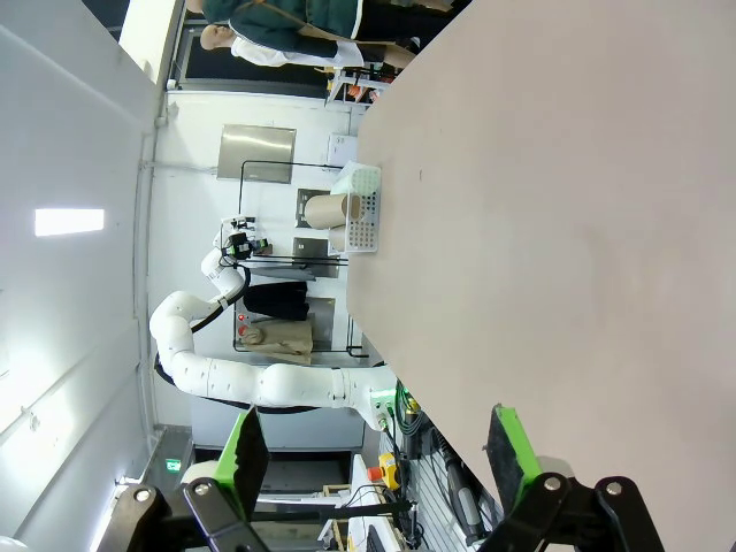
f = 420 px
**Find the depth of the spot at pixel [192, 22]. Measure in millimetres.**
3474 mm

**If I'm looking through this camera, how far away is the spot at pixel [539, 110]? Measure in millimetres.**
346 mm

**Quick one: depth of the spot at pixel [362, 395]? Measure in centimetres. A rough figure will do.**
110 cm

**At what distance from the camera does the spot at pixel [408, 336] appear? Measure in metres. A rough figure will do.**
0.69 m

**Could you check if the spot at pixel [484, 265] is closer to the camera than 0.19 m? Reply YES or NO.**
NO

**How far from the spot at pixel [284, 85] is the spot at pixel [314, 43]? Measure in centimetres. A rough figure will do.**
227 cm

